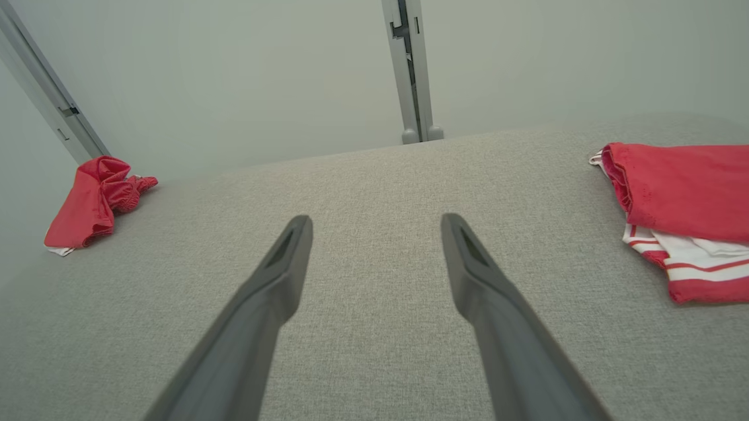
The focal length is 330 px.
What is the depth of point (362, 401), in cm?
22.3
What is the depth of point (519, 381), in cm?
6.1
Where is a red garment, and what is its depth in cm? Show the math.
Pixel: (102, 193)
Edge pixels: (52, 247), (127, 164)
Size in the image = sqrt((127 - 52)**2 + (247 - 164)**2) = 112 px
Real size ~ 17.3 cm
Distance from the camera = focal length * real size / size in the image = 330 * 17.3 / 112 = 51.0 cm
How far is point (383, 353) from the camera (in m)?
0.242
